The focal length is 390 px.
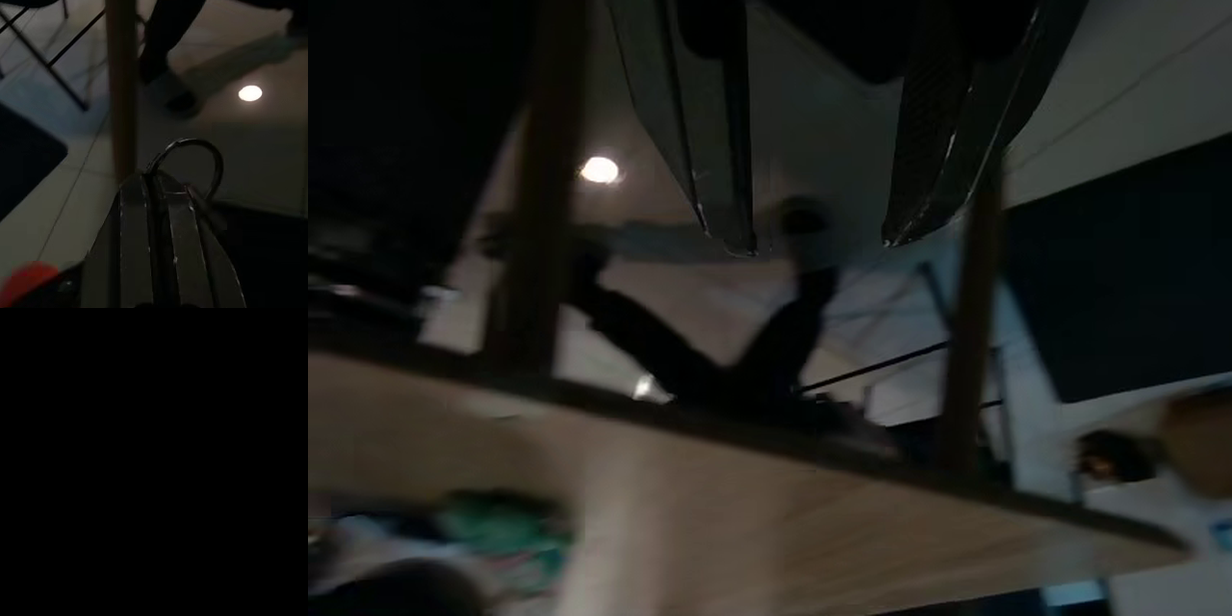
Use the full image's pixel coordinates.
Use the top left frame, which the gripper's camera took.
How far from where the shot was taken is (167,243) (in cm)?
7.8

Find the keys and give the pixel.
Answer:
(188, 144)

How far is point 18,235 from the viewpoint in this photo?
3.206 feet

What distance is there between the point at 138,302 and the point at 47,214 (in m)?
0.981

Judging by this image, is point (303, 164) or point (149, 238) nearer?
point (149, 238)

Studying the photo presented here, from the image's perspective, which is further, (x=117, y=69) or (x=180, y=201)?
(x=117, y=69)

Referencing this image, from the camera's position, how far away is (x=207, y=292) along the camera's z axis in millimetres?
72

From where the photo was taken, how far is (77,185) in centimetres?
103.6

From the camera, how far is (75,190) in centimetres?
102.8

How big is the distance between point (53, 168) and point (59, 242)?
216 mm

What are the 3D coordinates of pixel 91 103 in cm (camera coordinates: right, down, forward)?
(-19.1, -15.7, 119.5)

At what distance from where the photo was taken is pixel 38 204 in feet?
3.346

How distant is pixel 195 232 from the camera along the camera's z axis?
0.265ft

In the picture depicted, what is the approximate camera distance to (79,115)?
1171 mm

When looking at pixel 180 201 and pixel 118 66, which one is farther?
pixel 118 66

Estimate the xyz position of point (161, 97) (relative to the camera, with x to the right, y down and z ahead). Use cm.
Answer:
(2.1, -16.4, 113.4)

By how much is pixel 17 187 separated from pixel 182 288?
1047 mm
